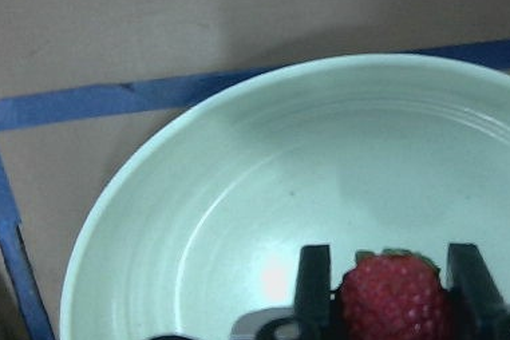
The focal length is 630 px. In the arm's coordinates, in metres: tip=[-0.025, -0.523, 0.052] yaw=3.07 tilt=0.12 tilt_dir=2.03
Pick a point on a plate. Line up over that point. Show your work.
Plate: pixel (376, 151)
Spot straight below the gripper: (391, 281)
Gap right in the picture ≈ 0.001 m
Gap up in the picture ≈ 0.019 m
Picture right, in the arm's axes = (cos(yaw), sin(yaw)) = (cos(3.07), sin(3.07)) = (-0.997, 0.072)
Picture up, in the arm's axes = (-sin(yaw), cos(yaw)) = (-0.072, -0.997)
Move = gap right · picture right + gap up · picture up = 0.001 · (-0.997, 0.072) + 0.019 · (-0.072, -0.997) = (-0.002, -0.019) m
New position = tip + move = (-0.025, -0.523) + (-0.002, -0.019) = (-0.027, -0.542) m
Length of the move = √((-0.002)² + (-0.019)²) = 0.019 m
Already lined up (within 0.02 m)? 0.019 < 0.02, so yes
